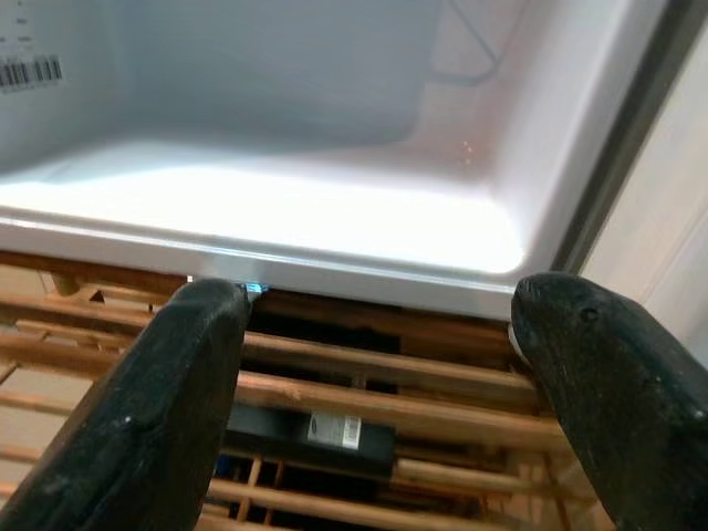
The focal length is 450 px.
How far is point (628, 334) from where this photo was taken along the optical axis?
6.8 centimetres

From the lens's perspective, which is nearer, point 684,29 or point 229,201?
point 684,29

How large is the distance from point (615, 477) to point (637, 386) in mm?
17

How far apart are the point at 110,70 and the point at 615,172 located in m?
0.402

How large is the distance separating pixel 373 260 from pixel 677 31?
15.6cm

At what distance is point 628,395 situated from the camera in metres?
0.065

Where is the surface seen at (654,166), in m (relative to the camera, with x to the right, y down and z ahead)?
(0.108, -0.033, 0.157)

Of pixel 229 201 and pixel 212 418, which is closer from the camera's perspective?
pixel 212 418

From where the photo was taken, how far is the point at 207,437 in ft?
0.236

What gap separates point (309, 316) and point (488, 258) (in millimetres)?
108

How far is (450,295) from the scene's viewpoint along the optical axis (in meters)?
0.244

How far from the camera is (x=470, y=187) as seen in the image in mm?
329

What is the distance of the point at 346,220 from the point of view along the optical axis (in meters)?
0.271

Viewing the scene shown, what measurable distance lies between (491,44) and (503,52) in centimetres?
2.0

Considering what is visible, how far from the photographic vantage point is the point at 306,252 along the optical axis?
0.244m

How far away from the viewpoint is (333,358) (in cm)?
24.0

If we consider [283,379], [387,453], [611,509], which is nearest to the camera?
[611,509]

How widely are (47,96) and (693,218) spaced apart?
0.400 m

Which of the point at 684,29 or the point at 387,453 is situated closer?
the point at 684,29

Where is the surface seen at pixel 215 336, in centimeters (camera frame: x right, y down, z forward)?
(-2.3, 1.3, 7.5)

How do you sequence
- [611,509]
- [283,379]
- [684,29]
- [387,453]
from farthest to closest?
1. [387,453]
2. [283,379]
3. [684,29]
4. [611,509]

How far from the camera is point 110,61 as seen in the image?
1.264 feet

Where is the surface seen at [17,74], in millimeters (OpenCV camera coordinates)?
(-232, -127, 308)
